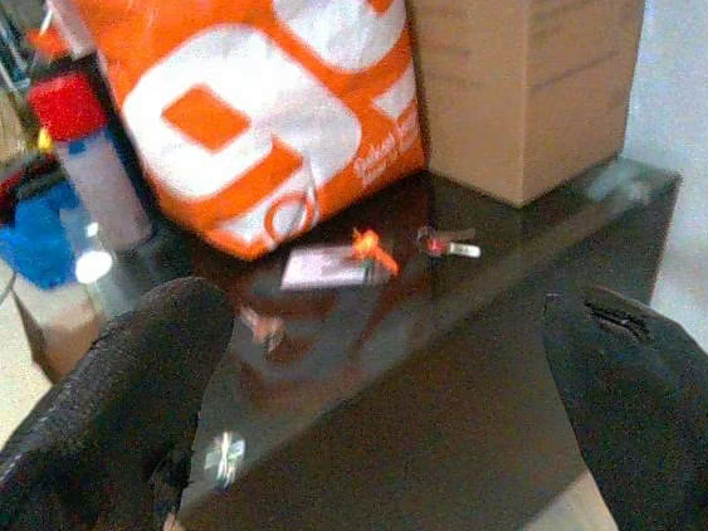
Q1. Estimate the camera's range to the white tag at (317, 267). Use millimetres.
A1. 539 mm

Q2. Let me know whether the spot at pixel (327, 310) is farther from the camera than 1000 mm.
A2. No

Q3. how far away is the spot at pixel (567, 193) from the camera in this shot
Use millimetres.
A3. 574 mm

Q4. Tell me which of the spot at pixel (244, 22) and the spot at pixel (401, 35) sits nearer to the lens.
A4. The spot at pixel (244, 22)

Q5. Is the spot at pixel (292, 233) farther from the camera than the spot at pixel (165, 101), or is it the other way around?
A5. The spot at pixel (292, 233)

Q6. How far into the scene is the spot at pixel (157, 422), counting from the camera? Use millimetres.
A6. 71 mm

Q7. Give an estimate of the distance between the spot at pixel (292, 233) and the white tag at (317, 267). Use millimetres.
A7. 65 mm

